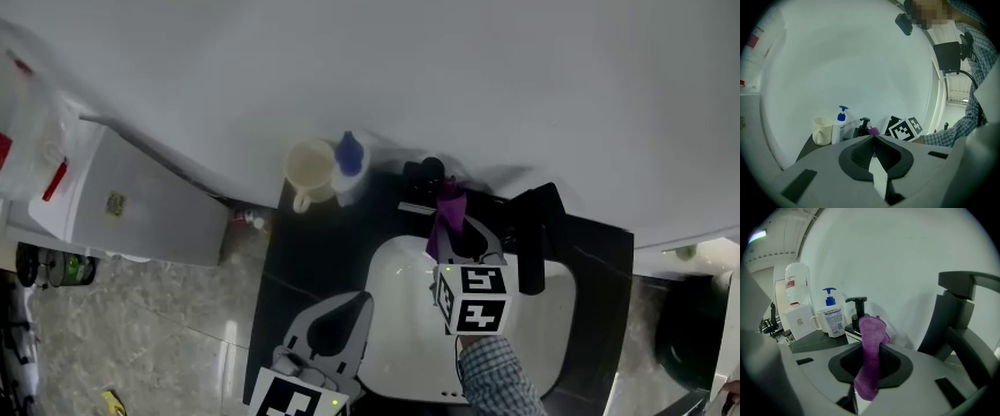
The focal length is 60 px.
**The purple cloth at [870, 358] and the blue pump at [830, 301]: how much farther off is the second one?
1) 5 cm 2) 9 cm**
2) 9 cm

**How far into the scene is pixel [872, 351], counting from the camera?
1) 8 cm 2) 4 cm**
1) 8 cm

**Give me the range from the camera to the black pump soap dispenser at [858, 312].
1) 24 cm 2) 14 cm 3) 8 cm**
2) 14 cm

